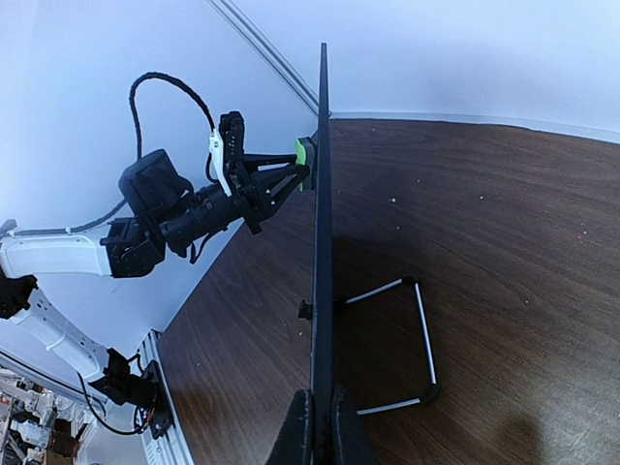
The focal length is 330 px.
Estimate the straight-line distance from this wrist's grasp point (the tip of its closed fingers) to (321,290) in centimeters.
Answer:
3.8

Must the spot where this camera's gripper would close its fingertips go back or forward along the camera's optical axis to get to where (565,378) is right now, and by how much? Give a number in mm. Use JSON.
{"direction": "forward", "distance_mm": 118}

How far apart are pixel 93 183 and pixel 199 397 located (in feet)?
1.59

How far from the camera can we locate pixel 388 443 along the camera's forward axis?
0.919ft

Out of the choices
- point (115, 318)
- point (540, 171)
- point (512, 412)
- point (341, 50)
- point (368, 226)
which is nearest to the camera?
point (512, 412)

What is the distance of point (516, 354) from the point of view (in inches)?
10.00

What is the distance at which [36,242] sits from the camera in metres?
0.32

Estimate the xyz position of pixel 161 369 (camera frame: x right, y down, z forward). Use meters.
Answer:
(-0.339, 0.306, 0.627)

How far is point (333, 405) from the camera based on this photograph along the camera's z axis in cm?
8.0

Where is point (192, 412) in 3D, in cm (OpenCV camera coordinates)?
(-21.5, 31.8, 48.8)

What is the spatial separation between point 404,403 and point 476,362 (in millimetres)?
83

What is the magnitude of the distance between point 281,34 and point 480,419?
76.0 centimetres

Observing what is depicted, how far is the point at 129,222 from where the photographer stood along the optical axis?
1.290 ft

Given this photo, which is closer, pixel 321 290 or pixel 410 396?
pixel 321 290

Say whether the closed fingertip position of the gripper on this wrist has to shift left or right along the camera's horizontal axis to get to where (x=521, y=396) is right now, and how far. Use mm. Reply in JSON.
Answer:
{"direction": "right", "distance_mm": 184}

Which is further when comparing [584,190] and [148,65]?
[148,65]

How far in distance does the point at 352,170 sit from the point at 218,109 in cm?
35.3

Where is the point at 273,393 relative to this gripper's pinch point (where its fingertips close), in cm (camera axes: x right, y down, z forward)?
(-5.8, 17.0, 32.0)

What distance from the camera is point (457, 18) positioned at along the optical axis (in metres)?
0.34

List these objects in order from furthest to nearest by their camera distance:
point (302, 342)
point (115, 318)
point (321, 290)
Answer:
1. point (115, 318)
2. point (302, 342)
3. point (321, 290)

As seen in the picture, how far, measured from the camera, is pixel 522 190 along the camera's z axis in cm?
34.3

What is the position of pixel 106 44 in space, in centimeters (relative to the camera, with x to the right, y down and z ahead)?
(-44.3, -39.6, 52.0)

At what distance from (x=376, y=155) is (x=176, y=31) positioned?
0.52 meters

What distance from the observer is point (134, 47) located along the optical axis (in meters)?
0.56

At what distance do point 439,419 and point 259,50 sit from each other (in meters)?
0.80

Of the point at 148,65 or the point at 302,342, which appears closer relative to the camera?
the point at 302,342

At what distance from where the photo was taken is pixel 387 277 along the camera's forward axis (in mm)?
408
